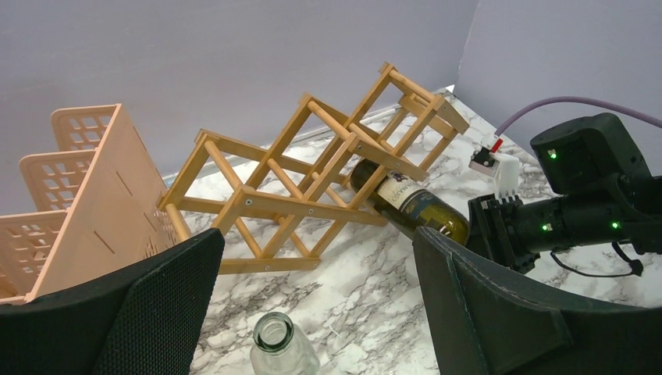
Query: Would shifting the gripper slightly leftward, as seen by the camera, bring it nearer to the bottle seen at <405, 203>?
Result: No
Query: Should the gripper head left in the camera's view if it wants to get sideways closer to the bottle seen at <405, 203>?
Result: No
